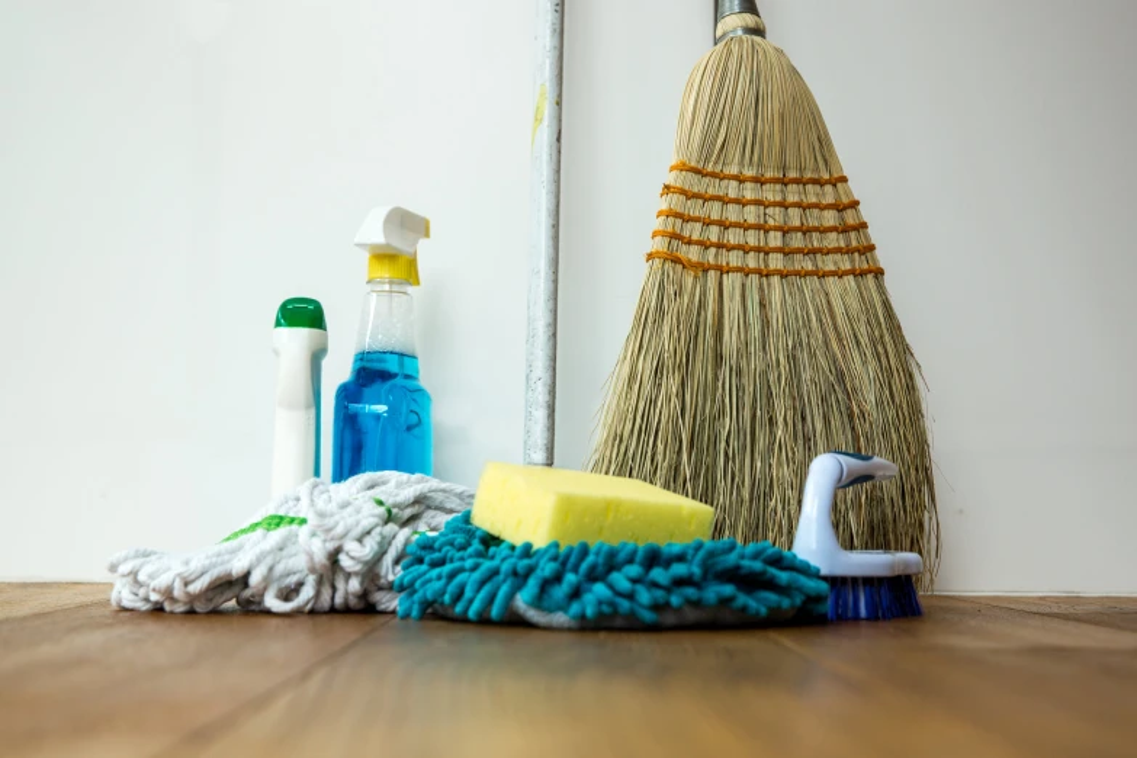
| which farther the white bottle @ (298, 391) vs the scrub brush @ (854, 567) | the white bottle |
| the yellow sponge @ (581, 507) camera depth | 3.4 feet |
| estimated depth of the spray bottle @ (386, 359) | 4.6 feet |
| farther from lens, the spot at (112, 161) or the spot at (876, 442) | the spot at (112, 161) |
| the yellow sponge @ (581, 507) / the white bottle @ (298, 391) distance | 1.4 feet |
| distance from the spray bottle @ (386, 359) to the scrub brush @ (854, 567) | 1.7 feet |
| the spot at (718, 77) depth estimate | 4.5 feet |
| range the spot at (185, 67) to the spot at (112, 161) | 0.4 feet |
